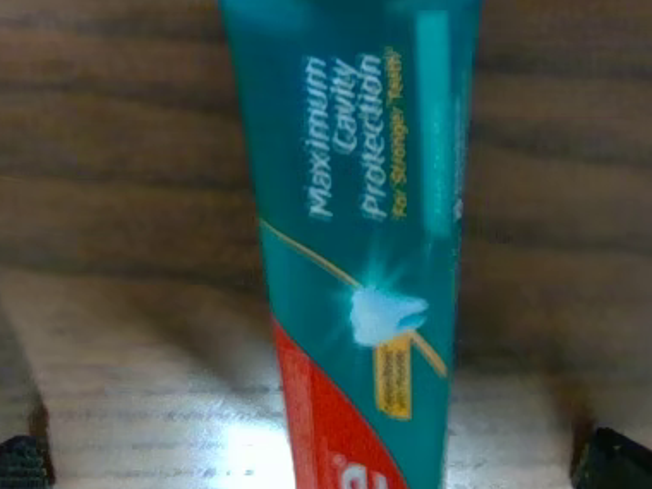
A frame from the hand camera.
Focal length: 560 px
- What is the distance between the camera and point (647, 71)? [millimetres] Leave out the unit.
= 81
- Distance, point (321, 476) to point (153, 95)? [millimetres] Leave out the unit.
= 58
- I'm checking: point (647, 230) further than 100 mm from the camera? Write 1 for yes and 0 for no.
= 0
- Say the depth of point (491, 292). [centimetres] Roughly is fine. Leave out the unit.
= 9
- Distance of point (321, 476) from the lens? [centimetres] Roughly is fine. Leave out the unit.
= 8
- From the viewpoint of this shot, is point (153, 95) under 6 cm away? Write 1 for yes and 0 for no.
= 0
